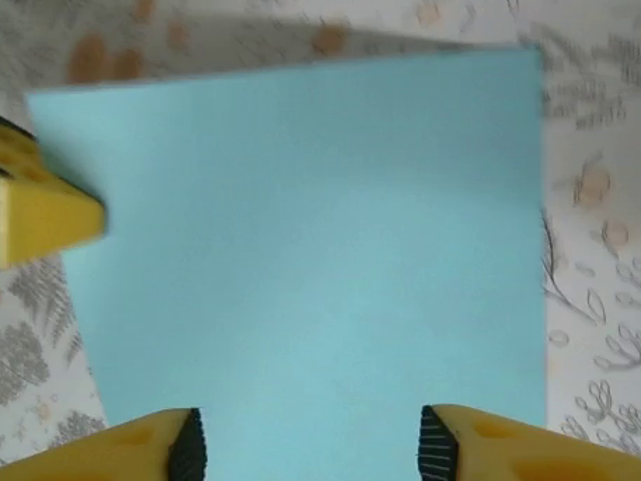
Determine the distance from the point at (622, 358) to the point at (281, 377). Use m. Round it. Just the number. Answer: 0.13
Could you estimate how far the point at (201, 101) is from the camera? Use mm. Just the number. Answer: 198
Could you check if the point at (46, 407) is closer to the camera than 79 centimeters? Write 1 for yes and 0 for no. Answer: 1
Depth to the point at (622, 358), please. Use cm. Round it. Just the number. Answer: 19
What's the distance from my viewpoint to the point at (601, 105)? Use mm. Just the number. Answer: 197
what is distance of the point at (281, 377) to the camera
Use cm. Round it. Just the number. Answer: 23
